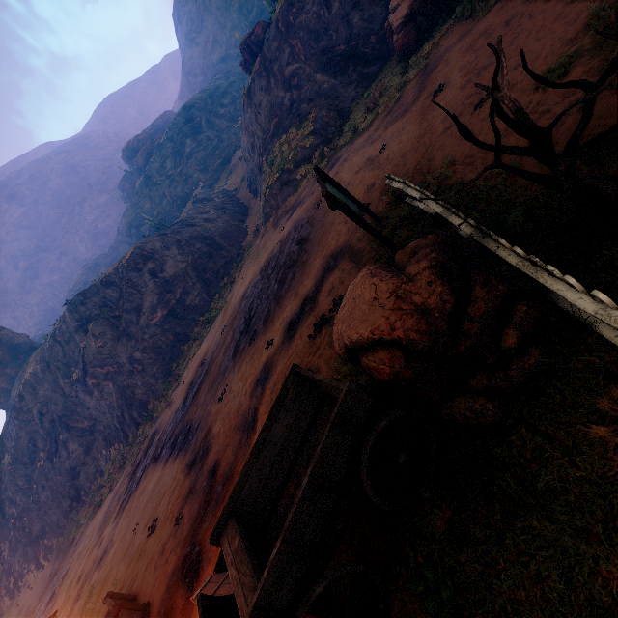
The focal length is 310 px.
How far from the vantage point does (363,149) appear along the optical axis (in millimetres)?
14086

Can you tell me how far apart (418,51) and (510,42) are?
313 inches

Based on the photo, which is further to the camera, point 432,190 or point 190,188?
point 190,188

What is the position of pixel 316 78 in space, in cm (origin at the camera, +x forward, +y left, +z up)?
(2273, -53, 1694)

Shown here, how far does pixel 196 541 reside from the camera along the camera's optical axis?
831 centimetres

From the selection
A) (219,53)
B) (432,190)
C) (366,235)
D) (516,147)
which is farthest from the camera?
(219,53)

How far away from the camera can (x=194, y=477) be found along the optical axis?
10.9 m

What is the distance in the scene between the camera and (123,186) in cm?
6938

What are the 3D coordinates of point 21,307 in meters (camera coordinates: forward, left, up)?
(77.50, 72.05, 0.36)

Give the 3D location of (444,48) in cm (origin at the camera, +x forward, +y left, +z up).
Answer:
(1177, -517, 991)

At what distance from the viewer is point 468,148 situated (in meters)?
6.96

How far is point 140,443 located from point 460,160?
28.9 m

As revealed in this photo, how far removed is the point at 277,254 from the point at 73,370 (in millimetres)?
32263

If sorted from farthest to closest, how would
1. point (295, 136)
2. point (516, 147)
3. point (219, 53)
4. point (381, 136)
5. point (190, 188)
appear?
point (219, 53)
point (190, 188)
point (295, 136)
point (381, 136)
point (516, 147)

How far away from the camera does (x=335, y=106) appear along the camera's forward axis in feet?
70.9

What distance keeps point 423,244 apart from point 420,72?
12.3 metres

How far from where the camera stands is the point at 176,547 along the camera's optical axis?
9211mm

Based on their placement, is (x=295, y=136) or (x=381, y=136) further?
(x=295, y=136)

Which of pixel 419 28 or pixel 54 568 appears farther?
pixel 54 568

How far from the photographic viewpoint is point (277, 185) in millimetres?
23844

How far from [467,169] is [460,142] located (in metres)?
1.34

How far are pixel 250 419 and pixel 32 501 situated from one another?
42.7 meters

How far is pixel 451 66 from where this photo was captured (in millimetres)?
10328
